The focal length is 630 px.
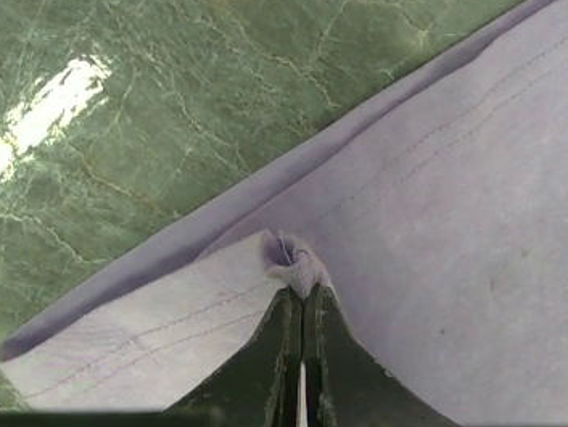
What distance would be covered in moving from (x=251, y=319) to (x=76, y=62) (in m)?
0.089

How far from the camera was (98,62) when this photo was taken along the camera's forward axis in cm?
17.5

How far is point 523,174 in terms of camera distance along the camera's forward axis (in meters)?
0.200

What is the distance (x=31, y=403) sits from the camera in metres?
0.189

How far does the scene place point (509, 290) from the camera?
0.208 meters

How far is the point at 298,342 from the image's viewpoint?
0.108 metres

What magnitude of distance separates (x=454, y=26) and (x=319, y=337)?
0.120m

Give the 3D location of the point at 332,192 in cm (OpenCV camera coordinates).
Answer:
(1.5, -0.6, 19.2)

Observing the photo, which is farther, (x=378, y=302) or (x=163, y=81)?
(x=378, y=302)

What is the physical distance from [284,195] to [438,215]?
50mm

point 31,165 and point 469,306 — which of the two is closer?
point 31,165

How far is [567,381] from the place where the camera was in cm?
21.9

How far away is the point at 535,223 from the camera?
205 millimetres

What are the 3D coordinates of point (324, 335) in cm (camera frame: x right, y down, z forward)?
(0.7, 2.1, 10.9)

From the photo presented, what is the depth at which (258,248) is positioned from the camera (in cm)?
18.7

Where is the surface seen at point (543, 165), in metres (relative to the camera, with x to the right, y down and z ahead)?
(0.084, -0.016, 0.201)

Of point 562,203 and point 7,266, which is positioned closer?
point 7,266

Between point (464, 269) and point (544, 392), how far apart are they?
0.058 m

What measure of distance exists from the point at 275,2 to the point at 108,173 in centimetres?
6.8

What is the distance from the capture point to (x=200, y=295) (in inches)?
7.39
